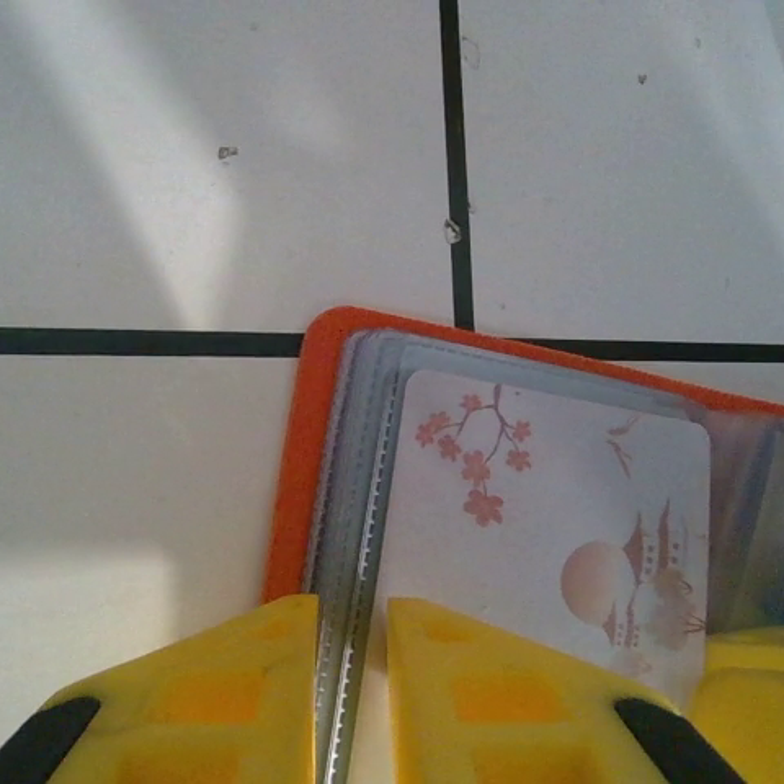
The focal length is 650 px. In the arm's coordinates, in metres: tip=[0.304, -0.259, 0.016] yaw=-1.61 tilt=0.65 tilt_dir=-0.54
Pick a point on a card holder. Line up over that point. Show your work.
Card holder: at (294, 490)
Going straight down, the gripper lands at: (347, 627)
Error right in the picture ≈ -0.007 m
Error up in the picture ≈ 0.020 m
Picture right, in the arm's axes = (cos(yaw), sin(yaw)) = (cos(-1.61), sin(-1.61)) = (-0.039, -0.999)
Picture up, in the arm's axes = (-sin(yaw), cos(yaw)) = (0.999, -0.039)
Move = error right × picture right + error up × picture up = -0.007 × (-0.039, -0.999) + 0.020 × (0.999, -0.039) = (0.020, 0.006) m
Target = tip + move = (0.304, -0.259) + (0.020, 0.006) = (0.324, -0.253) m
Length of the move = √(0.020² + 0.006²) = 0.021 m
Lined up before the move (within 0.02 m)? 0.021 ≥ 0.02, so no
